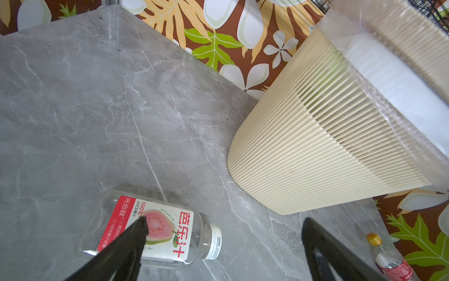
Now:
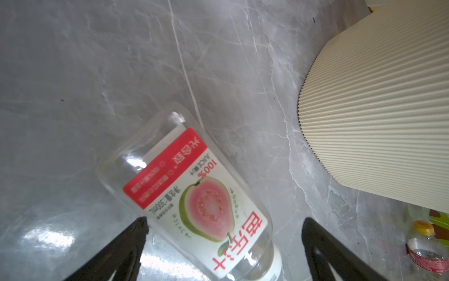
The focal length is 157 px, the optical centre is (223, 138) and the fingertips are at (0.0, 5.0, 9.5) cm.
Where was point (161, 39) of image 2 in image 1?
[134, 149]
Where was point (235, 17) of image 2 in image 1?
[176, 129]
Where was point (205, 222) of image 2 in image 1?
[156, 234]
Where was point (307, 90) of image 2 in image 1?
[229, 156]
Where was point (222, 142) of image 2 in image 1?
[177, 198]
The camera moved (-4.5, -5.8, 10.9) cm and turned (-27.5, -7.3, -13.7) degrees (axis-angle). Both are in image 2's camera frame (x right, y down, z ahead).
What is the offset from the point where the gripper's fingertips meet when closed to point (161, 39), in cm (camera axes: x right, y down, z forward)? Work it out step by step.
Match in image 1: (134, 149)
Lens distortion: small, but non-square pixels can throw off triangulation
Depth by eye ≈ 13.8 cm
Right of the camera ≈ -5.5 cm
Down from the camera ≈ -8.2 cm
From the fingertips = (right, down, depth) − fingertips = (-5.5, -8.2, 13.8) − (0.0, 5.0, 9.5) = (-5.5, -13.2, 4.3) cm
Between the fingers? no
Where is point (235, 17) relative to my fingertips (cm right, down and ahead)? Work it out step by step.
Match in image 1: (176, 129)
Lens distortion: small
With the camera's turn undone = (176, 129) rotated by (27.5, 7.3, 13.7) degrees = (205, 36)
Disparity in x = 205 − 235 = -30 px
Pixels from centre = 205 − 223 = -18 px
Depth = (focal length × move right − pixels from centre × move ahead) ÷ disparity = (157 × (-4.5) − (-18) × 10.9) ÷ (-30) = (-706.5 − (-196.2)) ÷ (-30) = -510.3 ÷ (-30) = 17.0 cm
Right of the camera ≈ 1.3 cm
Down from the camera ≈ -12.3 cm
From the fingertips = (right, down, depth) − fingertips = (1.3, -12.3, 17.0) − (0.0, 5.0, 9.5) = (1.3, -17.3, 7.5) cm
Between the fingers? no
